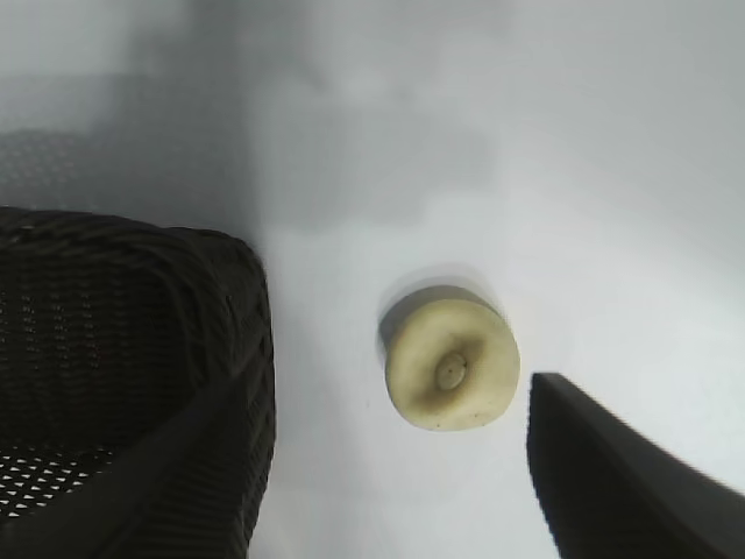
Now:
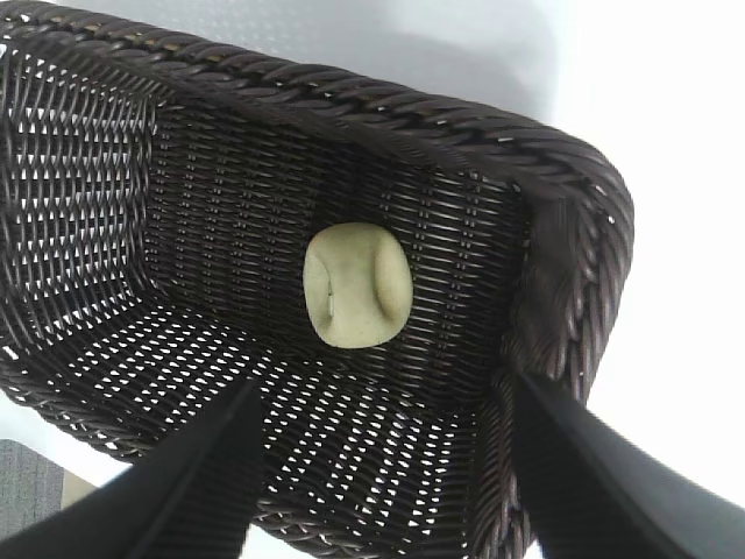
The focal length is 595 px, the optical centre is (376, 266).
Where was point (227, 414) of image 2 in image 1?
on the gripper
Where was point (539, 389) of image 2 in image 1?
on the gripper
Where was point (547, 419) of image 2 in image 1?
on the gripper
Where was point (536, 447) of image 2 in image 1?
on the gripper
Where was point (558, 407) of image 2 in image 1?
on the gripper
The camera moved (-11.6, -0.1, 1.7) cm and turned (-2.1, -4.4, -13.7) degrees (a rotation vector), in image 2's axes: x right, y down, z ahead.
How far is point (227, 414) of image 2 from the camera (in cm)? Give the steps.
Match in image 1: it moves with the camera, so can't triangulate
Estimated depth ≈ 11.0 cm
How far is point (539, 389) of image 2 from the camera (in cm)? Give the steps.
Match in image 1: it moves with the camera, so can't triangulate
Estimated depth ≈ 10.9 cm
